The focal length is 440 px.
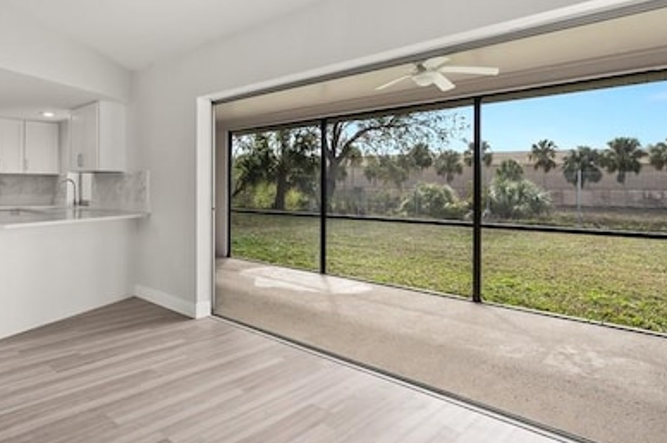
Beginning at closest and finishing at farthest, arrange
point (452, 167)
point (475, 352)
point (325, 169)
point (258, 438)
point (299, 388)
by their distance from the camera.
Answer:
point (258, 438) → point (299, 388) → point (475, 352) → point (452, 167) → point (325, 169)

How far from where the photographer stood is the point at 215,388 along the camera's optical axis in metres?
2.60

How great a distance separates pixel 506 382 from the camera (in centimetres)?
293

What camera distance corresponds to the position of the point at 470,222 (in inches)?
202

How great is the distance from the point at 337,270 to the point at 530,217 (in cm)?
253

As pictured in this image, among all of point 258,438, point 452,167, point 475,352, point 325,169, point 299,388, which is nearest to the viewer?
point 258,438

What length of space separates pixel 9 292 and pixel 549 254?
519 cm

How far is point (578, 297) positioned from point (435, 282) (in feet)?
4.73

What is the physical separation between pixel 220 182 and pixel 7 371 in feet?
16.1

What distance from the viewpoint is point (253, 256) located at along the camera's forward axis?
7.19 meters

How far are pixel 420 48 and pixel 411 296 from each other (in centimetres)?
323

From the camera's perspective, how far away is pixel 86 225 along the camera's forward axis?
403cm

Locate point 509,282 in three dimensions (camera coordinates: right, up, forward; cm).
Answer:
(190, -65, 512)

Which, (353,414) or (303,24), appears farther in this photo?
(303,24)

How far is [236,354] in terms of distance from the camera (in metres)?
3.13

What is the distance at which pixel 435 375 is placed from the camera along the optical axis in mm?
2965

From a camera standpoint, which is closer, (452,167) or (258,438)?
(258,438)

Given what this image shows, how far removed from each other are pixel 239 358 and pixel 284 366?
1.12ft

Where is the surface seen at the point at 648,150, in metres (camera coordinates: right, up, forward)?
(2.93, 0.69, 4.40)

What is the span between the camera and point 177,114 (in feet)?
13.0

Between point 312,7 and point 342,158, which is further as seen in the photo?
point 342,158

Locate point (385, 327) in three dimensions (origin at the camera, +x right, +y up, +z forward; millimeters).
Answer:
(426, -896, 3943)

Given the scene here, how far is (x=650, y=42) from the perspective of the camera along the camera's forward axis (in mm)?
3582
